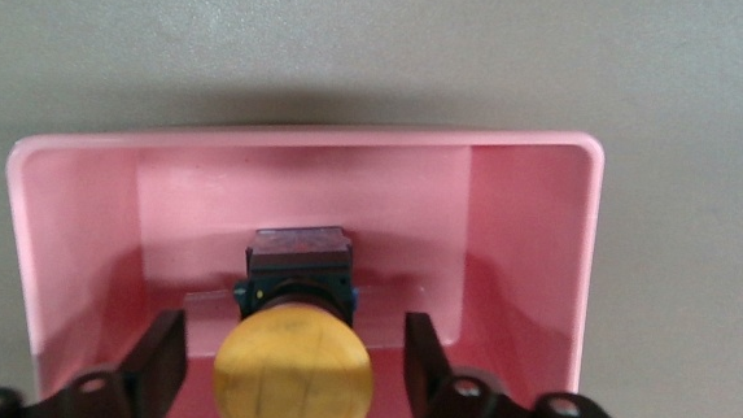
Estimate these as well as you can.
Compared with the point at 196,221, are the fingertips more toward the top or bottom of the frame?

Bottom.

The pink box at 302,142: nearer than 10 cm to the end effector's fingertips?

Yes.

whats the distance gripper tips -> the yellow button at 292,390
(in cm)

4.7 cm.

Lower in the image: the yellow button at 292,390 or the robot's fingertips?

The yellow button at 292,390.

